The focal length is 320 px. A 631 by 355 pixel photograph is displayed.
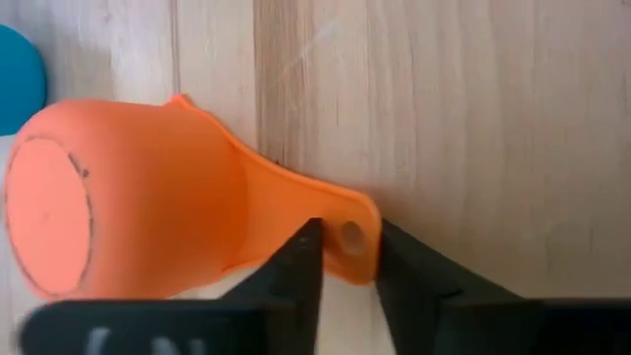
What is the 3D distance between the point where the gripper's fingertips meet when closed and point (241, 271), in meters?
0.043

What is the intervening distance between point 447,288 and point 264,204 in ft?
0.217

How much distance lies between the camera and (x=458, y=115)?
8.5 cm

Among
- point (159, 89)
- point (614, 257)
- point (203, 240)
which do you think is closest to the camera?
point (614, 257)

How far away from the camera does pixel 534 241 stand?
80mm

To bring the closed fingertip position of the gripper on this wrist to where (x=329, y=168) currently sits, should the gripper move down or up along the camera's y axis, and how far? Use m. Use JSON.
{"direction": "up", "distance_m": 0.023}

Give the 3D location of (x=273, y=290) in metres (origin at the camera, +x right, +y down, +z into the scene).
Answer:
(-0.008, 0.021, 0.061)

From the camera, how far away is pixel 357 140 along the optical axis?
0.099m

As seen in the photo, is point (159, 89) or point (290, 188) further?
point (159, 89)

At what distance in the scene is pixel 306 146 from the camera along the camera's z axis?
10.7cm

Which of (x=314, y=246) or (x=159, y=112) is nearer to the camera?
(x=314, y=246)

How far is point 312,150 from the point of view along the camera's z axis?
0.349 feet

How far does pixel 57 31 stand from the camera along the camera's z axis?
0.568 ft

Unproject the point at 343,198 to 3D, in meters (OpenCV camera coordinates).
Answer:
(0.008, 0.005, 0.096)

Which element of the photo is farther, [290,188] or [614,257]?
[290,188]

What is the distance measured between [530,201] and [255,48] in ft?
0.320

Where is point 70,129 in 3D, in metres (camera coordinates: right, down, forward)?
(-0.067, -0.014, 0.086)

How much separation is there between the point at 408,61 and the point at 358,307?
2.97 inches

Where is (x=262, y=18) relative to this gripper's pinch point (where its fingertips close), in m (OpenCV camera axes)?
(-0.029, -0.075, 0.001)

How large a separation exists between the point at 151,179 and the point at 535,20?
10.5 cm

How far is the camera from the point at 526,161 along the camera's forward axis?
0.079 m

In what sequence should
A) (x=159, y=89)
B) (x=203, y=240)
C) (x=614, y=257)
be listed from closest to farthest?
(x=614, y=257)
(x=203, y=240)
(x=159, y=89)

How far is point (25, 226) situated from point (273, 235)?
75 millimetres

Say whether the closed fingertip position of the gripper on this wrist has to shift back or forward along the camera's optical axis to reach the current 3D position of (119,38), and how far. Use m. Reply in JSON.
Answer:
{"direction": "forward", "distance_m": 0.039}

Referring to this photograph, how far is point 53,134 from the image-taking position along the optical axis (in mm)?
86

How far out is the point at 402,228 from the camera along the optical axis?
0.095 meters

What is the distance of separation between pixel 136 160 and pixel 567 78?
0.359 ft
